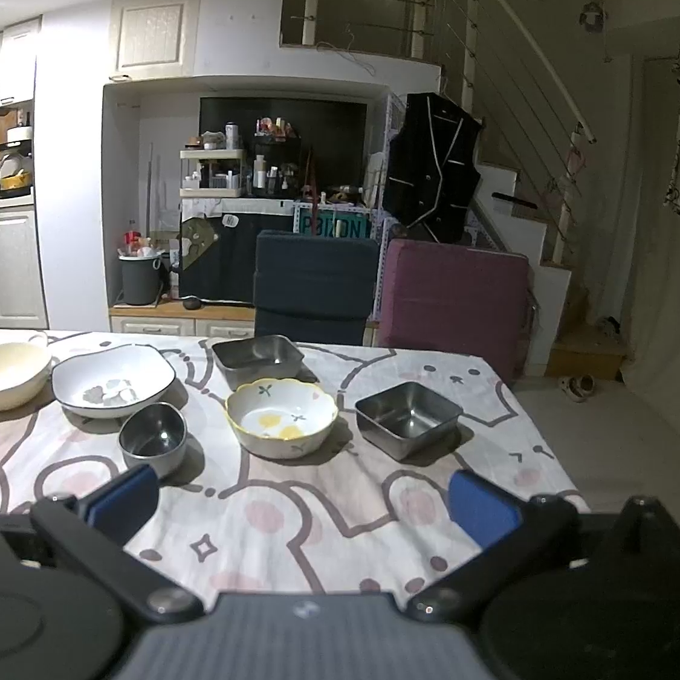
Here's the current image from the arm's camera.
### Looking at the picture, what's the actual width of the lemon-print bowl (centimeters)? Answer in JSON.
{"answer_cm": 14.4}

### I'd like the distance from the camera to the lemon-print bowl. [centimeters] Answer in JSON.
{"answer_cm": 62.1}

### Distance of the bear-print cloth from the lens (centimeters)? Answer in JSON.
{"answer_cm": 46.9}

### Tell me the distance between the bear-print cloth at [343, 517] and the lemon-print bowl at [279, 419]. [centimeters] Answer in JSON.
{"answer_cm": 19.3}

